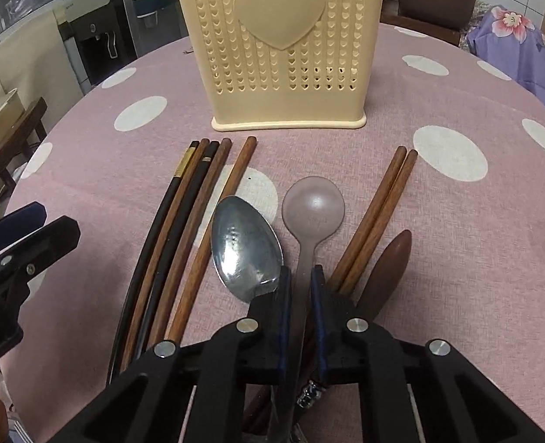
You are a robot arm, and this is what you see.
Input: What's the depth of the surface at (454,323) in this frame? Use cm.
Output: 10.9 cm
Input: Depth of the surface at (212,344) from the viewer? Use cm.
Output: 7.1 cm
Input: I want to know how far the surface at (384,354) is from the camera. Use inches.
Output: 2.5 in
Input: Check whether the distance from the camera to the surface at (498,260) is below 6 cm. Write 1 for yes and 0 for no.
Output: 0
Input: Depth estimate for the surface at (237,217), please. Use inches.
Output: 5.2 in
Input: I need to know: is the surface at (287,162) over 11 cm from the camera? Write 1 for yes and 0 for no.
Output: 1
